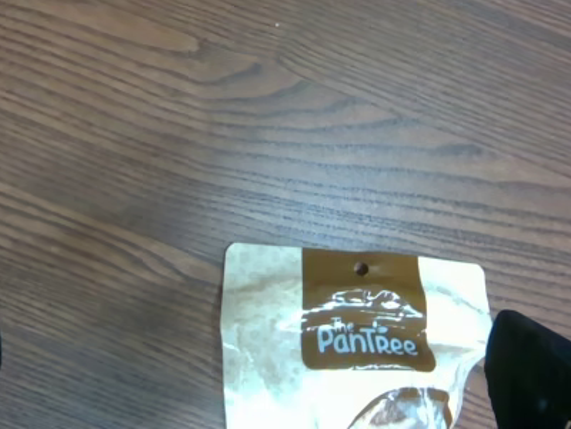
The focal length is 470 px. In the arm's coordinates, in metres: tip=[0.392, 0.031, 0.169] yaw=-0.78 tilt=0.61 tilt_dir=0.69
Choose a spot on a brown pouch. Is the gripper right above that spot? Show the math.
Brown pouch: at (356, 329)
Going straight down, the gripper lands at: (210, 275)
Gap right in the image ~ 0.076 m
Gap up in the image ~ -0.027 m
Image right, in the arm's axes = (cos(yaw), sin(yaw)) = (cos(-0.78), sin(-0.78)) = (0.711, -0.703)
Image up, in the arm's axes = (-sin(yaw), cos(yaw)) = (0.703, 0.711)
Move = gap right * image right + gap up * image up = 0.076 * (0.711, -0.703) + (-0.027) * (0.703, 0.711) = (0.035, -0.073) m
Goal = tip + move = (0.392, 0.031) + (0.035, -0.073) = (0.427, -0.042) m
Length of the move = sqrt(0.035**2 + (-0.073)**2) = 0.081 m
Lined up (within 0.02 m)? 0.081 >= 0.02, so no
